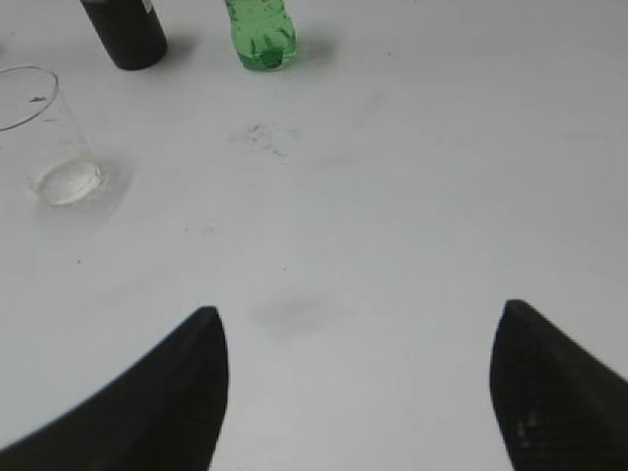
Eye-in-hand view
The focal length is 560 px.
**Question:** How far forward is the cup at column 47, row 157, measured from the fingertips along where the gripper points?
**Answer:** About 31.6 centimetres

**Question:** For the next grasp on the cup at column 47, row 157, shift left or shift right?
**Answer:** Left

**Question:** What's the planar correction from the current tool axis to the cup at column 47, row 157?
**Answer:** 23.0 centimetres left / 4.9 centimetres down

